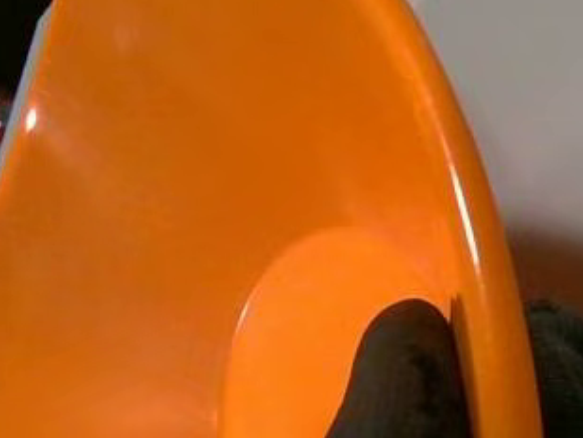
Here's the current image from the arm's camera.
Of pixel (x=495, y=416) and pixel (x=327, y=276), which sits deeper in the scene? pixel (x=327, y=276)
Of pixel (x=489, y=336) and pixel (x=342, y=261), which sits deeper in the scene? pixel (x=342, y=261)
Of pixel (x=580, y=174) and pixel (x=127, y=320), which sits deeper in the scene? pixel (x=127, y=320)
